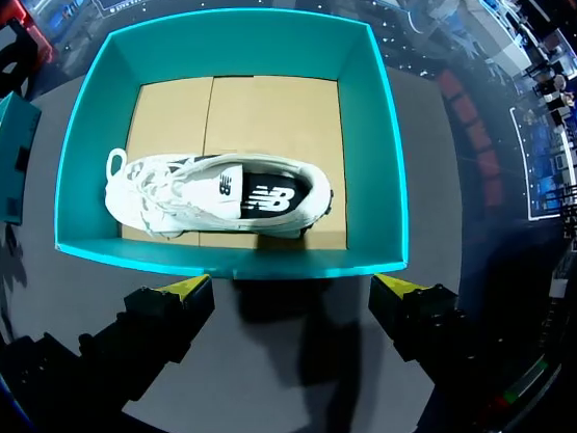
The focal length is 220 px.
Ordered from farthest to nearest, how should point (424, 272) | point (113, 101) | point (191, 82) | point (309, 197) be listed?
point (424, 272)
point (191, 82)
point (113, 101)
point (309, 197)

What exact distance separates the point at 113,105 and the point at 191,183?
21.0 centimetres

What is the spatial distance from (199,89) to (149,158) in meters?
0.150

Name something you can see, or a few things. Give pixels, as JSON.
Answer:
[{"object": "box", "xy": [235, 263]}]

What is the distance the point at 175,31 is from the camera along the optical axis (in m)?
0.185

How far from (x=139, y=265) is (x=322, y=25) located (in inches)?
13.08

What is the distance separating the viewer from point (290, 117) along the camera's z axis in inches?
12.23

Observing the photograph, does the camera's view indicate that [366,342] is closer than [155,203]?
No

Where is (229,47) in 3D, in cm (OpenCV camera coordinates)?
(-8.6, -23.6, 23.5)

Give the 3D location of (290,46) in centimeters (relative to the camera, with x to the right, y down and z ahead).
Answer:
(0.2, -23.7, 24.1)

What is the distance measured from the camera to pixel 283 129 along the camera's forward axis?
30.9cm

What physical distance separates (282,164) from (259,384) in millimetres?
348

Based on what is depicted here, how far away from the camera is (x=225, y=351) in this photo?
0.944 ft

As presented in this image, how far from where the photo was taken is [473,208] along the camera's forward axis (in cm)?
36.4

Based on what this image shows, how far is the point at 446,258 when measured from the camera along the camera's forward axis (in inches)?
13.61

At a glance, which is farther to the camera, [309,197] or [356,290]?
[356,290]

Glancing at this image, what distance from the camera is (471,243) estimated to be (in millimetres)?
360

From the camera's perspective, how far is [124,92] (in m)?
0.235
